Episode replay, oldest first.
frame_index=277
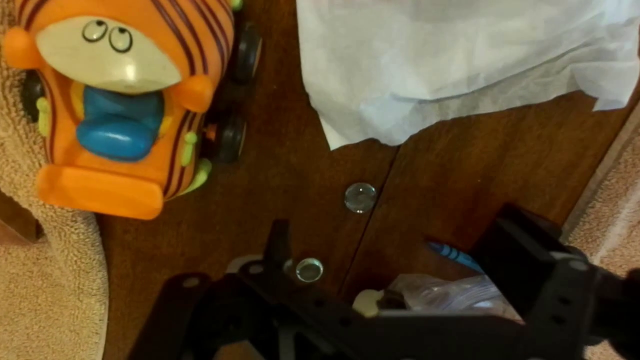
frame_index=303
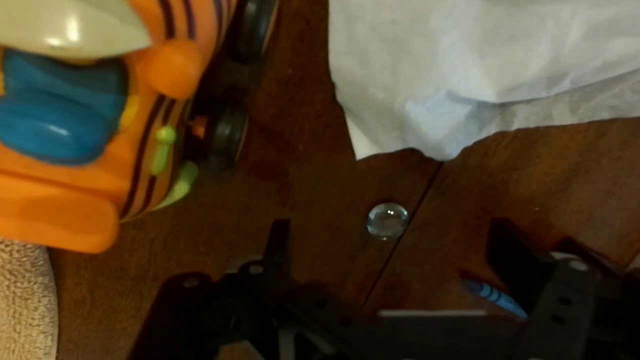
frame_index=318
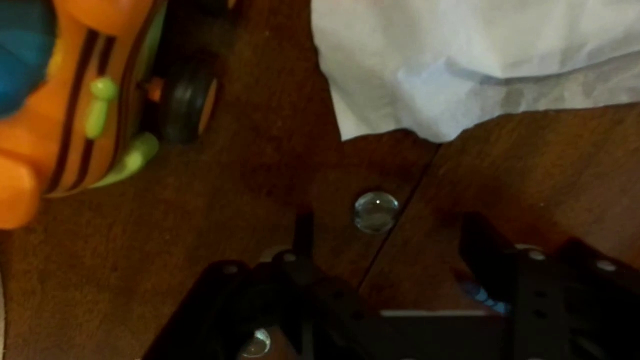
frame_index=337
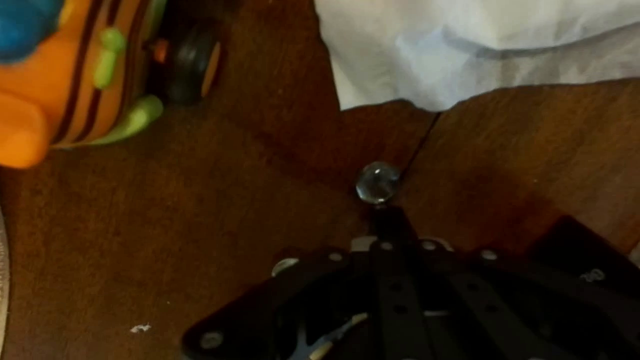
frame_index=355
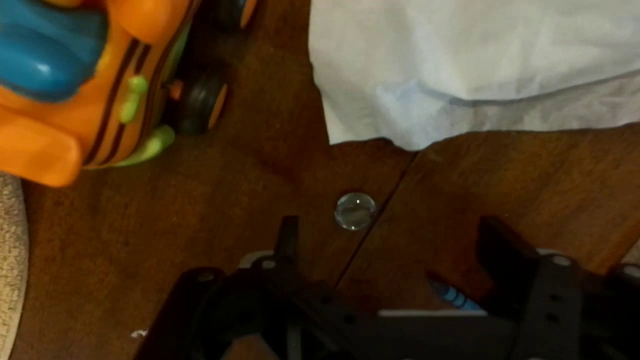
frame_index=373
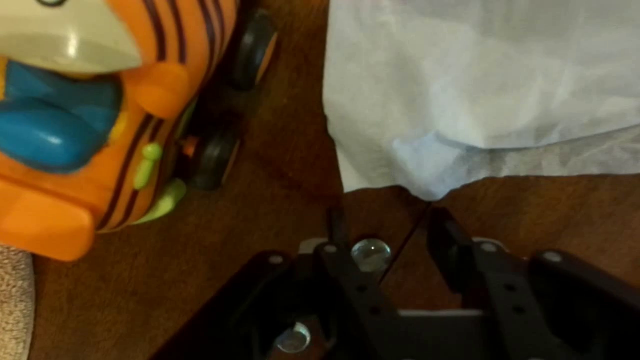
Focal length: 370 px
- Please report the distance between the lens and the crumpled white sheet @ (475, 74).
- Close to 5.7 in.
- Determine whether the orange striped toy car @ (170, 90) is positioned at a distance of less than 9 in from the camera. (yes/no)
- yes
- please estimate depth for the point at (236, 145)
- Around 5.6 in.
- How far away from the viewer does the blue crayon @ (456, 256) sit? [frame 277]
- Looks like 10.2 in.
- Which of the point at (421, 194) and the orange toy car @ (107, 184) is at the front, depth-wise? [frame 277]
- It looks like the orange toy car @ (107, 184) is nearer.
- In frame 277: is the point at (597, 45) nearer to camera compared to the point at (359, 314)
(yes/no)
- no
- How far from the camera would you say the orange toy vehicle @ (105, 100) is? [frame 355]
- That's 4.6 in.
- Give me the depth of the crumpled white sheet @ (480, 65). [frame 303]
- About 5.6 in from the camera.
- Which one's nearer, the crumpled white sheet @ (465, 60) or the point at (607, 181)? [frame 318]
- The crumpled white sheet @ (465, 60) sits closer.
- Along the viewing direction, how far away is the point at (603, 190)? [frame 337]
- Its depth is about 7.2 in.
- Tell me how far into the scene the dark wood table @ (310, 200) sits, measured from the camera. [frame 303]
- Roughly 7.0 in.
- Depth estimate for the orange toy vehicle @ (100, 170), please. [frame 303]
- Roughly 4.2 in.
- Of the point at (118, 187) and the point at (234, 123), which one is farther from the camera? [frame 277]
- The point at (234, 123) sits farther back.
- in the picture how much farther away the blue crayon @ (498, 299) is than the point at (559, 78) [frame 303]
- 2.5 in.
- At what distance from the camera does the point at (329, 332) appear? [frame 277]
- 3.2 in from the camera.
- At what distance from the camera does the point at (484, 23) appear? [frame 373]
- Roughly 5.5 in from the viewpoint.
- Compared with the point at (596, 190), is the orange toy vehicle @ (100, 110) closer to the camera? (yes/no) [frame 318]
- yes
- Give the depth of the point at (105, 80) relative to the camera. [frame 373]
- About 4.3 in from the camera.
